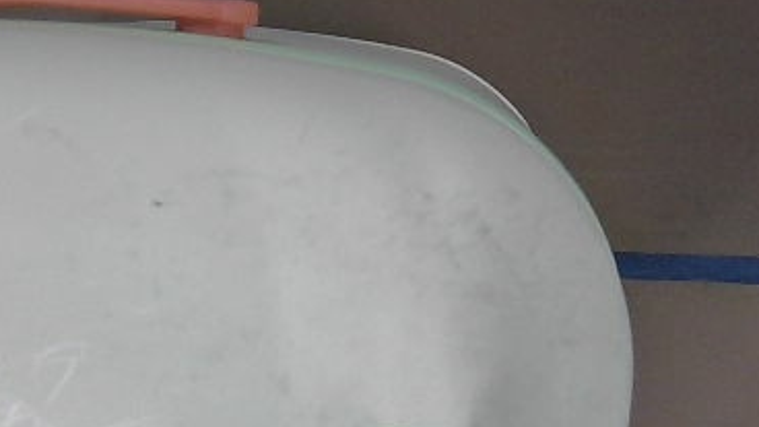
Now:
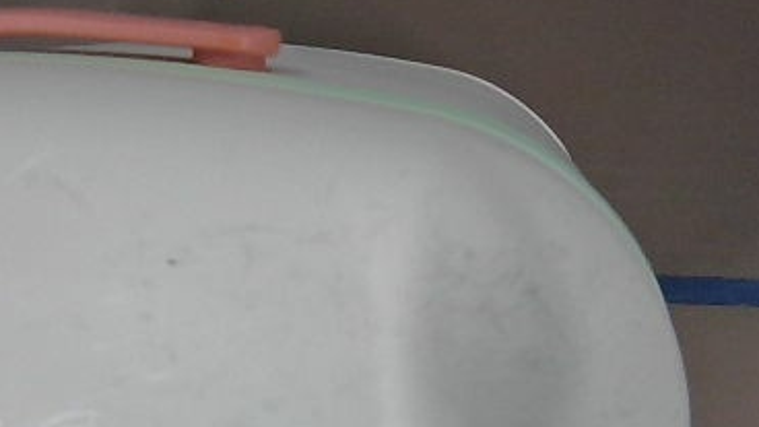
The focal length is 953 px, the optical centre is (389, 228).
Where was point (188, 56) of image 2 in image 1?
[172, 27]
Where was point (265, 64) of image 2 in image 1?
[244, 34]
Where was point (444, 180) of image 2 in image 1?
[406, 130]
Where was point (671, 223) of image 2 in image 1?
[631, 202]
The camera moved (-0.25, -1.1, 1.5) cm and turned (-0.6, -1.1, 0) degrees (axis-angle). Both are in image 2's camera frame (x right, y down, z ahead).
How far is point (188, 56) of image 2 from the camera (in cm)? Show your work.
Same point in image 1: (172, 27)
Lens distortion: small
With the camera's turn undone = (172, 27) rotated by (0.6, 1.1, 0) degrees = (191, 17)
Shift in y = 17 - 56 = -39 px
Pixels from centre = 17 - 228 = -211 px
Depth = (focal length * move down - pixels from centre * move ahead) / shift = (953 * (-1.1) - (-211) * 1.5) / (-39) = (-1048.3 - (-316.5)) / (-39) = -731.8 / (-39) = 18.8 cm
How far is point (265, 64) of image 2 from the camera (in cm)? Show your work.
Same point in image 1: (244, 34)
Lens distortion: small
With the camera's turn undone = (244, 34) rotated by (0.6, 1.1, 0) degrees = (262, 24)
Shift in y = 24 - 64 = -40 px
Pixels from centre = 24 - 228 = -204 px
Depth = (focal length * move down - pixels from centre * move ahead) / shift = (953 * (-1.1) - (-204) * 1.5) / (-40) = (-1048.3 - (-306)) / (-40) = -742.3 / (-40) = 18.6 cm
